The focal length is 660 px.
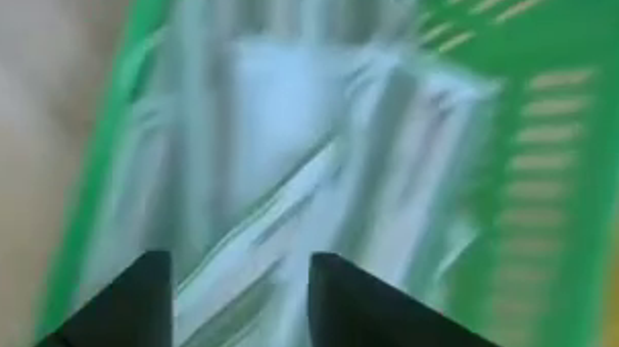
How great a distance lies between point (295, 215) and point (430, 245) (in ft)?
0.121

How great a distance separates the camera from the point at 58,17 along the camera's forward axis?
0.154 meters

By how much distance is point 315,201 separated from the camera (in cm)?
14.7

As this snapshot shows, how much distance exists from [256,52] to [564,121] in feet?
0.257

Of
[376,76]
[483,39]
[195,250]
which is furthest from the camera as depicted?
[483,39]

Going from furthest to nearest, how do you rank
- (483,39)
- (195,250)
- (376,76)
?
1. (483,39)
2. (376,76)
3. (195,250)

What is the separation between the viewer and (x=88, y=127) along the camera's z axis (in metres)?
0.156

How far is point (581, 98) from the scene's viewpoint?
6.74 inches

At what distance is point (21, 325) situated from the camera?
146mm

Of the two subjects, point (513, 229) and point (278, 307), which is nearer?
point (278, 307)

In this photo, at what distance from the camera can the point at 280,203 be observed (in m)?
0.143

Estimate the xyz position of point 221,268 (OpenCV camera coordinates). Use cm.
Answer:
(-1.9, 2.0, 13.6)

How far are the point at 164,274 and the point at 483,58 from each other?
0.116 meters

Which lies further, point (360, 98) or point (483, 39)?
point (483, 39)

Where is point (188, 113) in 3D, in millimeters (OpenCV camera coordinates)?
(-25, -13, 136)

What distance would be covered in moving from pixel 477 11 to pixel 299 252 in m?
0.077

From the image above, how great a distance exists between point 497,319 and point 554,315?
1.4 centimetres

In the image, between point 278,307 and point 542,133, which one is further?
point 542,133

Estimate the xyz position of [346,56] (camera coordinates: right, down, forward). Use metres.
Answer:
(0.007, -0.026, 0.153)

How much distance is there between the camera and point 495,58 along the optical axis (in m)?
0.181

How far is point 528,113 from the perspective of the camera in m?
0.179

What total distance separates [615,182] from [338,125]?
64 millimetres

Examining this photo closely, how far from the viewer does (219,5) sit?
14.1 cm
